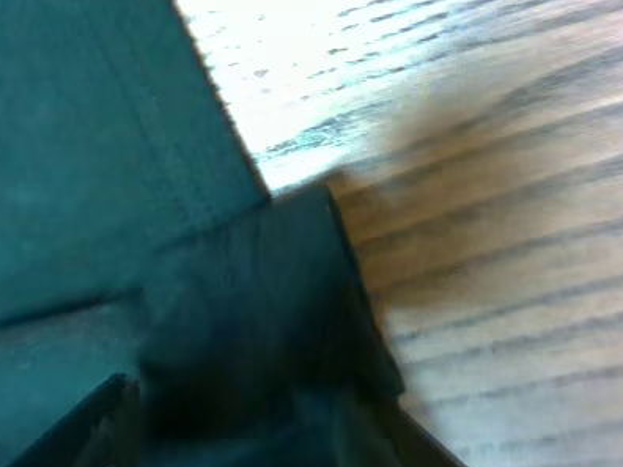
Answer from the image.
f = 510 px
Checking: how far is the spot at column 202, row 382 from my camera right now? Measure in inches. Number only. 4.9
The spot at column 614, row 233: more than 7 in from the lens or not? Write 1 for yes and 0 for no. 0
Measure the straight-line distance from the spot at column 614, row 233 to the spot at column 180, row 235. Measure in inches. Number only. 3.6
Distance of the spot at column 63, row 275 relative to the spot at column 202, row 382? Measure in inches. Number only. 1.7
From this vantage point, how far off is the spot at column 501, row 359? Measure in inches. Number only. 4.7
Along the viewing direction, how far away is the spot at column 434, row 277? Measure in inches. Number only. 4.6
